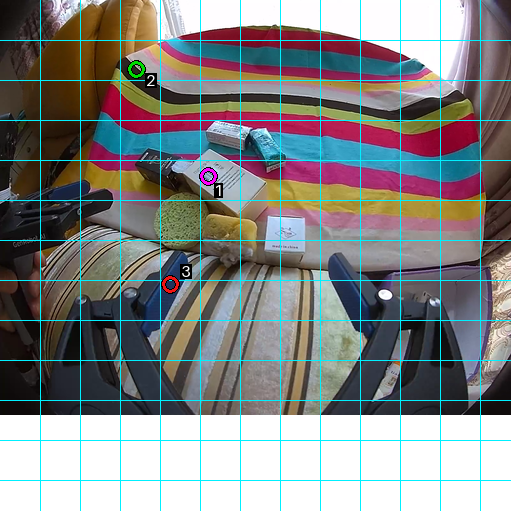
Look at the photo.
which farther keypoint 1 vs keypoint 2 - keypoint 2
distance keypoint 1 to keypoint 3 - 6.1 inches
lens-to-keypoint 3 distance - 3.5 inches
